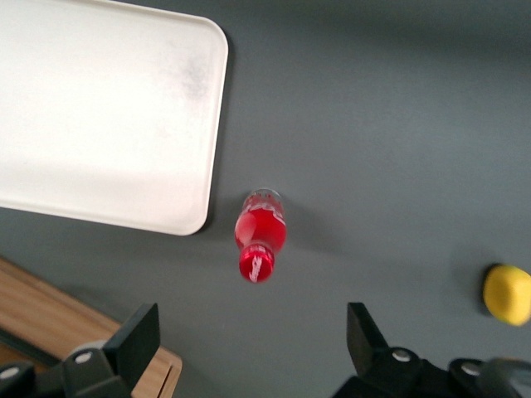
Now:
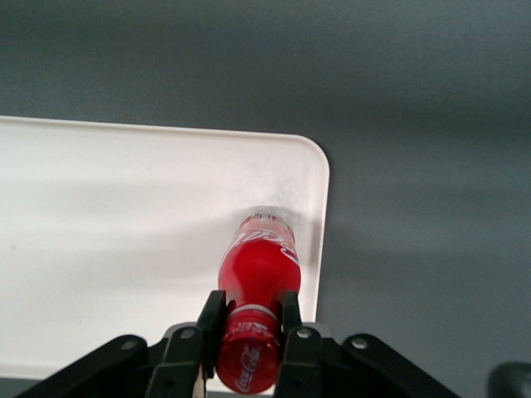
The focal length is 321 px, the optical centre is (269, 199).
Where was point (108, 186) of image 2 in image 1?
[52, 48]
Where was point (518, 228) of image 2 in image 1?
[380, 117]
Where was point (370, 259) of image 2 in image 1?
[261, 131]
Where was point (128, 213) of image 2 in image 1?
[68, 73]
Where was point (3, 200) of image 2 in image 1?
out of view
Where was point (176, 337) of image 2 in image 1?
on the gripper
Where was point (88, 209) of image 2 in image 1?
[35, 67]
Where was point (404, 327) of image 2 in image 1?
[286, 191]
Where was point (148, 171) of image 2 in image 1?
[85, 38]
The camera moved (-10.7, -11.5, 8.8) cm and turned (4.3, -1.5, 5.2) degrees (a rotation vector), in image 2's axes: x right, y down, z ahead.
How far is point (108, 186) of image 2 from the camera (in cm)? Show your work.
In image 1: (52, 48)
Lens distortion: small
Corrected for the turn = (52, 48) rotated by (-4.3, 1.5, -5.2) degrees = (59, 97)
Disparity in y = 97 - 186 = -89 px
Pixels from centre = 97 - 199 = -102 px
Depth = (focal length · move down - pixels from centre · move ahead) / disparity = (321 · (-11.5) - (-102) · 8.8) / (-89) = (-3691.5 - (-897.6)) / (-89) = -2793.9 / (-89) = 31.4 cm
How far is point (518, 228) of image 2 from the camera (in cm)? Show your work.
In image 1: (380, 117)
Lens distortion: small
Corrected for the turn = (380, 117) rotated by (-4.3, 1.5, -5.2) degrees = (381, 132)
Disparity in x = 381 - 518 = -137 px
Pixels from centre = 381 - 269 = 112 px
Depth = (focal length · move right - pixels from centre · move ahead) / disparity = (321 · (-10.7) - 112 · 8.8) / (-137) = (-3434.7 - 985.6) / (-137) = -4420.3 / (-137) = 32.3 cm
